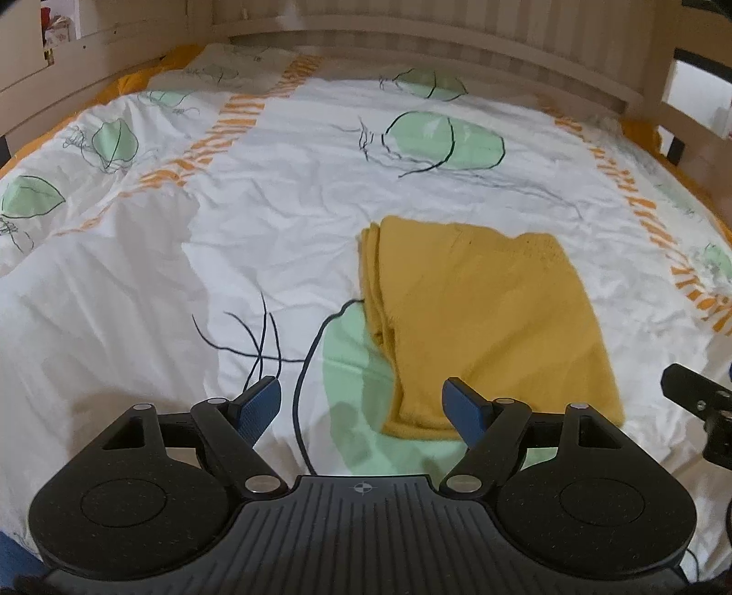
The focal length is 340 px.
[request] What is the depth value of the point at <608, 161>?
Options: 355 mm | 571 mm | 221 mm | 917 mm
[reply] 571 mm
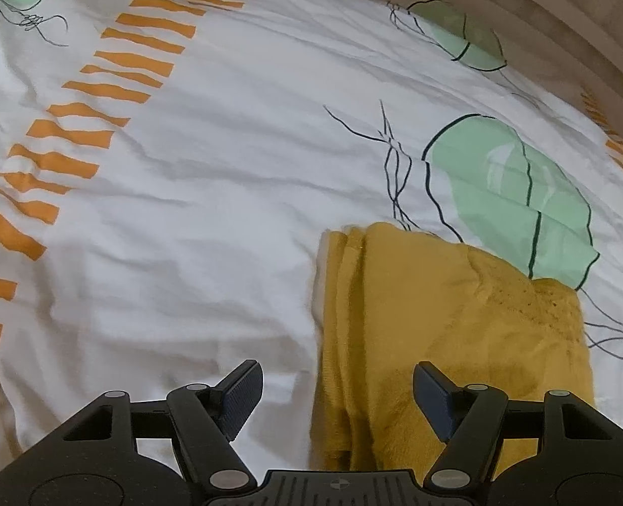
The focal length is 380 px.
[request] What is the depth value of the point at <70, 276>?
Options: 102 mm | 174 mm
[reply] 174 mm
